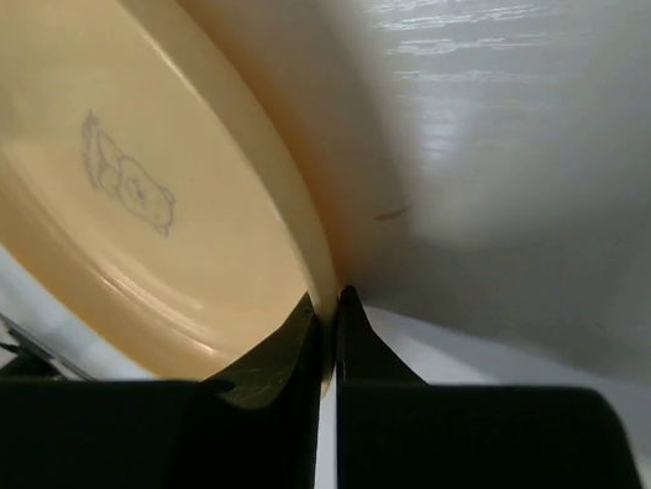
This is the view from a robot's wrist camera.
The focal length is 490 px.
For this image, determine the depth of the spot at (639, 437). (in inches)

4.2 in

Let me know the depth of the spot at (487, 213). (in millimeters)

96 mm

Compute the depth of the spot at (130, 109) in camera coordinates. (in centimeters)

14.4 cm

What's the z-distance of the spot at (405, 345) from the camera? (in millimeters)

143 mm

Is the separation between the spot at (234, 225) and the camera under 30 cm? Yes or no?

yes

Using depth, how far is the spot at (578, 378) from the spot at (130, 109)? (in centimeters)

14.0 cm

